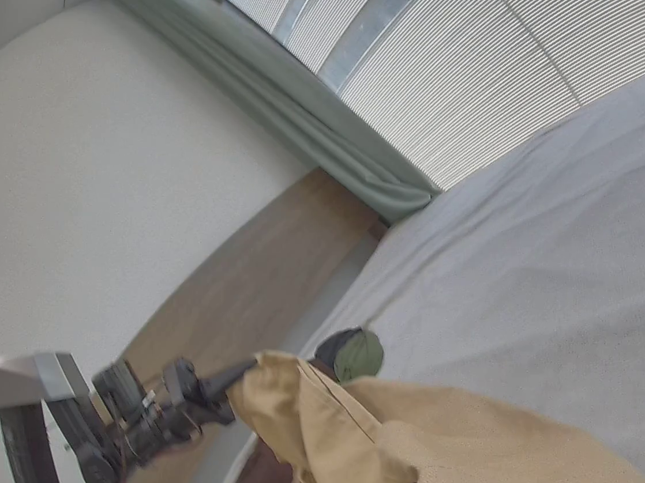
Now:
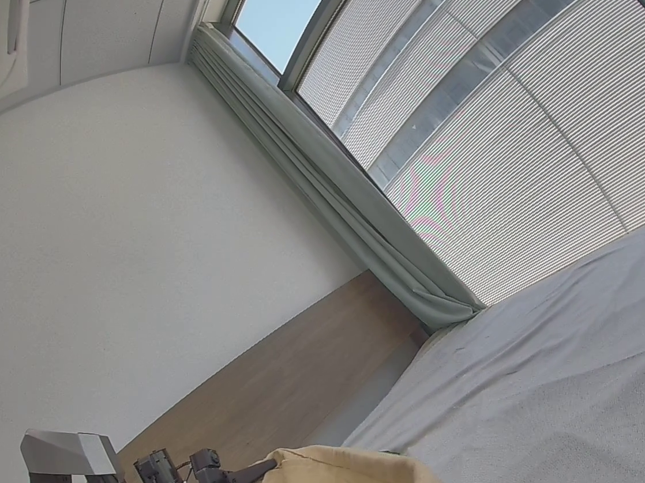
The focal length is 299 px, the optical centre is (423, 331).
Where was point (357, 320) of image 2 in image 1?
[311, 219]
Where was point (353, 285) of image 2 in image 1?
[305, 183]
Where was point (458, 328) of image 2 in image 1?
[416, 215]
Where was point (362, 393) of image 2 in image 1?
[326, 291]
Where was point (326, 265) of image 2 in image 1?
[274, 168]
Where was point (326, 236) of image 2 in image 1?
[270, 139]
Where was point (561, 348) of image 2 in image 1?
[516, 203]
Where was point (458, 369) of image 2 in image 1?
[416, 246]
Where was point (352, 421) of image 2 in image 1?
[319, 320]
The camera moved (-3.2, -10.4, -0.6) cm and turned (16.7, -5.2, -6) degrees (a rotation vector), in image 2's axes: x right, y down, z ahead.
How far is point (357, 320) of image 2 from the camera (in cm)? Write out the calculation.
Match in image 1: (311, 219)
Lens distortion: too large to triangulate
Depth by eye ≈ 134.5 cm
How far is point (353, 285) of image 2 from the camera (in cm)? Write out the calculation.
Match in image 1: (305, 183)
Lens distortion: too large to triangulate
Depth by eye ≈ 141.0 cm
